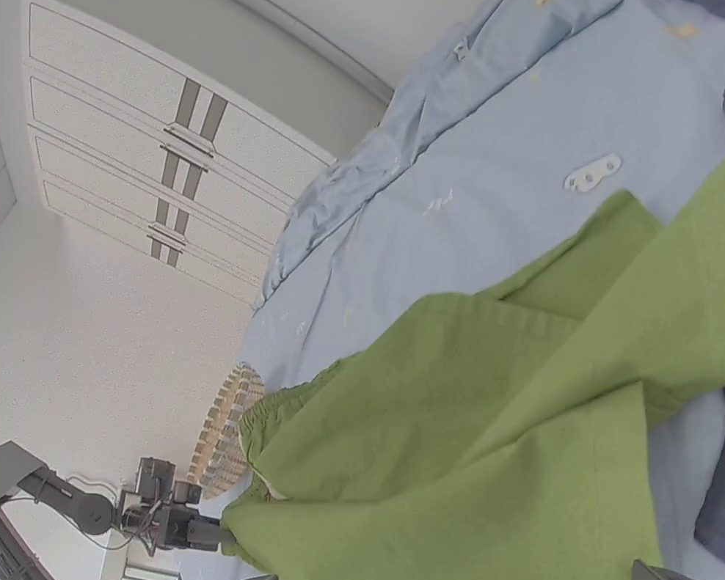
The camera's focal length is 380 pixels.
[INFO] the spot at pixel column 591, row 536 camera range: 10.1 cm
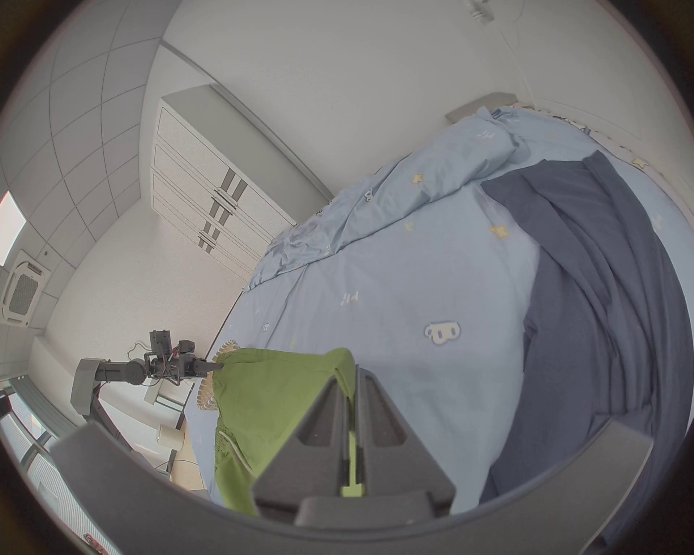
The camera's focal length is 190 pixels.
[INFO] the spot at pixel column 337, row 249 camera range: 62.2 cm
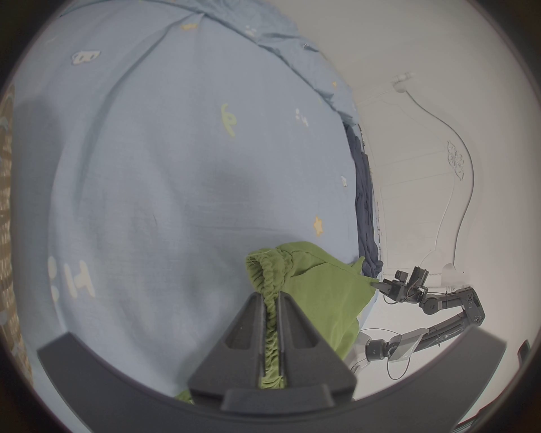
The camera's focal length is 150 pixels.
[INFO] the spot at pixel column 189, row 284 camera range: 11.4 cm
